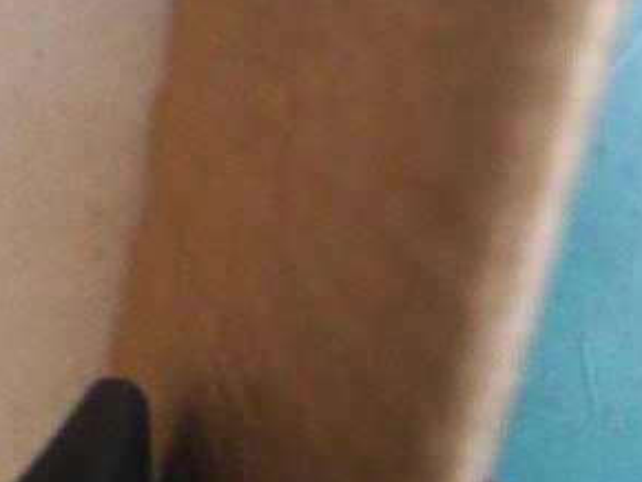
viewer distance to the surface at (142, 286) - 16 centimeters.
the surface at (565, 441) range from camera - 17 centimeters.
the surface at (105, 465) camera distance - 10 centimeters.
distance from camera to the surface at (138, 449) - 11 centimeters.
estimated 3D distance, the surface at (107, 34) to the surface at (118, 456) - 8 centimeters.
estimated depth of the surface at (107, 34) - 16 centimeters.
